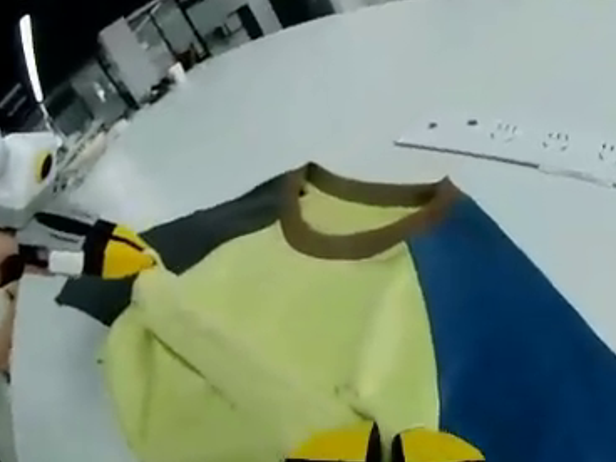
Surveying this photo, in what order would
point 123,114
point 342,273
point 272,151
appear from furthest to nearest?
point 123,114, point 272,151, point 342,273

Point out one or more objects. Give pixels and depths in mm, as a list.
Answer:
- brown collar (359, 196): 250 mm
- white strip (593, 168): 172 mm

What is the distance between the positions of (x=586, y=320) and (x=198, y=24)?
6.285m

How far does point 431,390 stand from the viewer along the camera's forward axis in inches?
5.36

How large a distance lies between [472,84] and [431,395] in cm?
29.7

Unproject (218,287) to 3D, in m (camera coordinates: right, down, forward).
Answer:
(-0.068, 0.040, 0.257)

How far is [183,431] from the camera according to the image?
7.07 inches

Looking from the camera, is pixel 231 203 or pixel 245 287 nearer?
pixel 245 287

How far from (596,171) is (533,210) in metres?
0.059

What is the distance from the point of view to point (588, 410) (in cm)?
9.5

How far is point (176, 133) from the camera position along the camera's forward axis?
0.696 metres

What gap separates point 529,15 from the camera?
39.5 cm

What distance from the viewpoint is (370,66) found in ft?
1.464

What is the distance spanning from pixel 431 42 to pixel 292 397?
1.565 ft

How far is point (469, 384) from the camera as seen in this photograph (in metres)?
0.130

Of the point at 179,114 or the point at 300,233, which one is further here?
the point at 179,114

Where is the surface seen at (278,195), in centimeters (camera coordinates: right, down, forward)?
(-2.5, -3.1, 30.1)

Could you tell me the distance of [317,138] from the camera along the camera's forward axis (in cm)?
35.6
